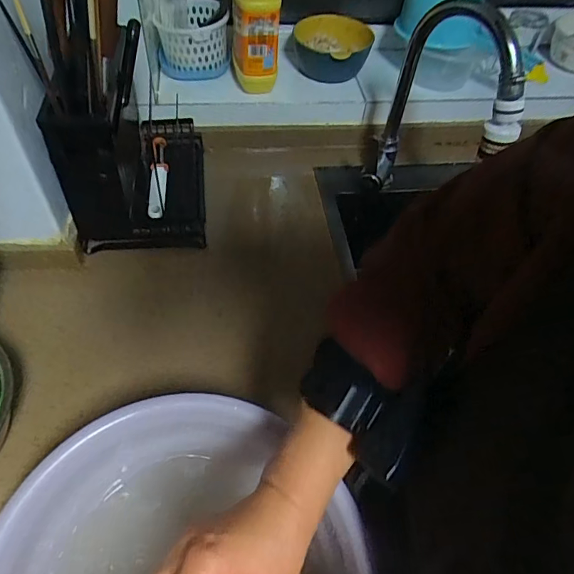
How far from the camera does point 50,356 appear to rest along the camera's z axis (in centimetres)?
58.6

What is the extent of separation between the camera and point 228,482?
480 millimetres

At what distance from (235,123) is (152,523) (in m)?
0.661

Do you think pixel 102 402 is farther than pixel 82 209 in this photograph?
No

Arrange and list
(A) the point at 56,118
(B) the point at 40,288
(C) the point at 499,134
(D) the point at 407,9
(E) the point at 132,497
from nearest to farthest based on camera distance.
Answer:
(E) the point at 132,497 < (A) the point at 56,118 < (C) the point at 499,134 < (B) the point at 40,288 < (D) the point at 407,9

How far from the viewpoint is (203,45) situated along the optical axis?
0.786m

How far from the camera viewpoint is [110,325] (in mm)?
627

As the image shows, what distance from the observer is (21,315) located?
0.621 meters

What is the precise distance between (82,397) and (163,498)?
0.173 meters

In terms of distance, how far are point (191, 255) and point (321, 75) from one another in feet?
1.470

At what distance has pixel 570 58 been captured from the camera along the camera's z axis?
3.074 feet

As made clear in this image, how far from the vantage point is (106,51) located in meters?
0.545

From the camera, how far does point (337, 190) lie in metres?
0.816

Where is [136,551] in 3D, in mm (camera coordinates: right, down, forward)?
(-141, 246, 437)

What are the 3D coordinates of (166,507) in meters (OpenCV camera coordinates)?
(-0.121, 0.218, 0.465)

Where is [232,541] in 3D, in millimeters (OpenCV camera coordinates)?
(-34, 157, 292)

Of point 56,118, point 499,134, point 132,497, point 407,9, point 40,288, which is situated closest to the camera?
point 132,497

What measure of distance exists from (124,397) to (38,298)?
8.05 inches

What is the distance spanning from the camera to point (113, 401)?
565 mm

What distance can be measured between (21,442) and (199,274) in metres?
0.303

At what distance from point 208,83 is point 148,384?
562 mm

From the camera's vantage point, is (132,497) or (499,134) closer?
(132,497)

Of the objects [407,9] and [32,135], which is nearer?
[32,135]
